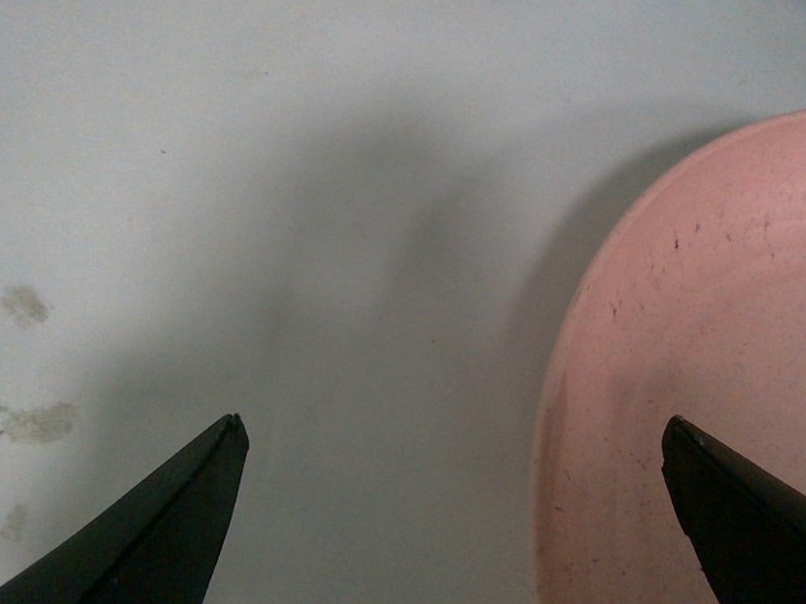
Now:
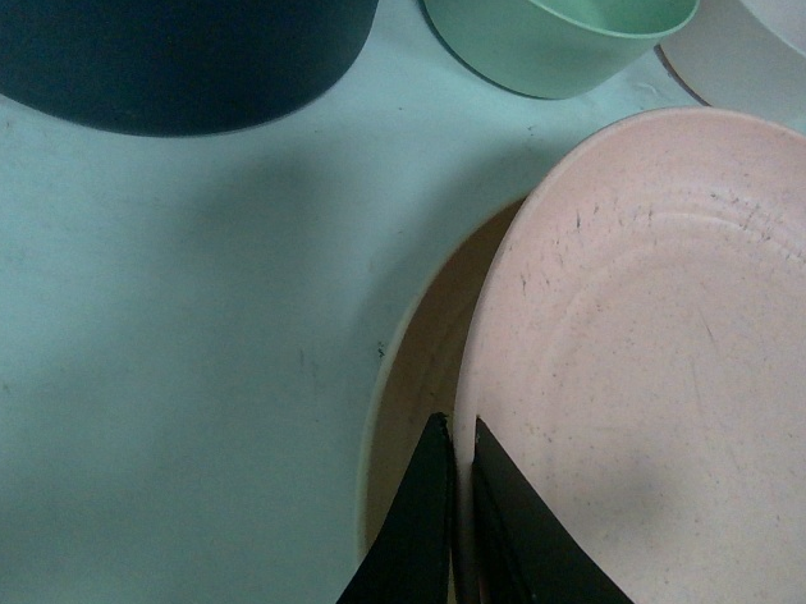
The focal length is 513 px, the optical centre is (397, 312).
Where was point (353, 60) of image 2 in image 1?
out of view
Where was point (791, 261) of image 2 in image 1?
out of view
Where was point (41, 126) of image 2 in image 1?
out of view
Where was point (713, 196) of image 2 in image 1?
out of view
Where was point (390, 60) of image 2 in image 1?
out of view
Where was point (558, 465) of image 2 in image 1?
out of view
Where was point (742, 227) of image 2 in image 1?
out of view
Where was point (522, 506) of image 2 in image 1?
on the gripper
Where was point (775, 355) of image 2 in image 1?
out of view
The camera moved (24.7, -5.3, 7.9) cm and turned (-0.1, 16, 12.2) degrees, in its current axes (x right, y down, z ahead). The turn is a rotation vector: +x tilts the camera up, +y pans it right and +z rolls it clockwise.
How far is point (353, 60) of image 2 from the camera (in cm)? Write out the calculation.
Same point in image 1: out of view, so can't triangulate
Depth by eye ≈ 19.7 cm
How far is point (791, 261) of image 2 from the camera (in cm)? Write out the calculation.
Same point in image 1: out of view, so can't triangulate
Depth by eye ≈ 17.9 cm
